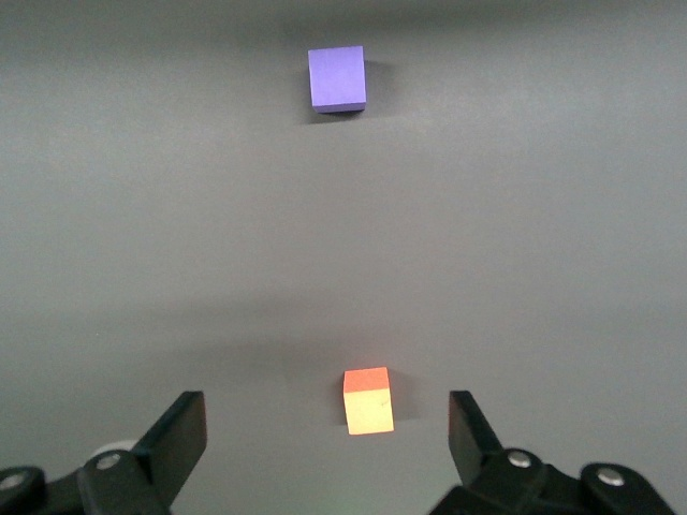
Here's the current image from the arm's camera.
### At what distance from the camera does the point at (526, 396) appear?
23.4 inches

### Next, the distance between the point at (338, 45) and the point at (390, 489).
24.9 inches

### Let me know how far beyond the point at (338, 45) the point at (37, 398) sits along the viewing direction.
4.4 inches

